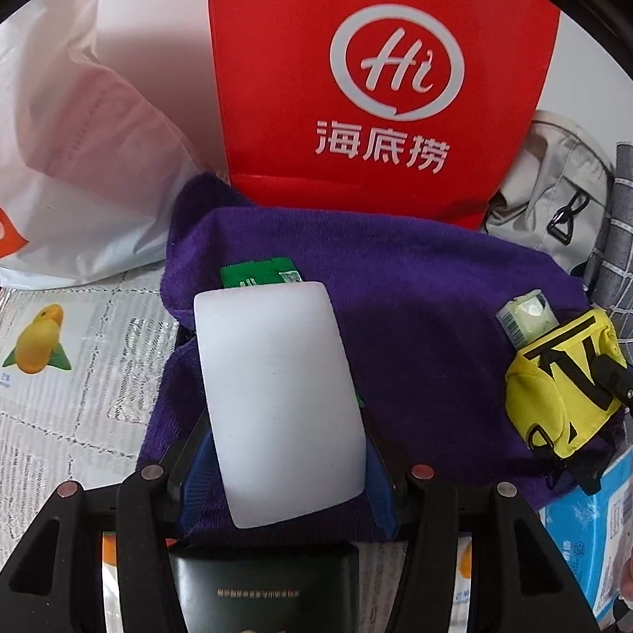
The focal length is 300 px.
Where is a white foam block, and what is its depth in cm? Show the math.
Location: (275, 404)
Edge pixels: (209, 414), (352, 385)
Size in the image = √((352 − 209)² + (414 − 385)²) = 146 px
Real size ≈ 4.8 cm
Depth = focal length × real size ÷ size in the image = 300 × 4.8 ÷ 146 = 9.9 cm
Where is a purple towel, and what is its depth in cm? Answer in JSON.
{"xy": [437, 303], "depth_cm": 21.1}
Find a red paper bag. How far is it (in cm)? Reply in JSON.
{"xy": [364, 96], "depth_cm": 13.7}
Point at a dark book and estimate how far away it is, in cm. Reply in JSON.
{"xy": [261, 585], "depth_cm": 8.2}
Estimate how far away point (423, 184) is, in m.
0.19
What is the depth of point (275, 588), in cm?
8.2
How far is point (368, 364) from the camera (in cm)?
18.7
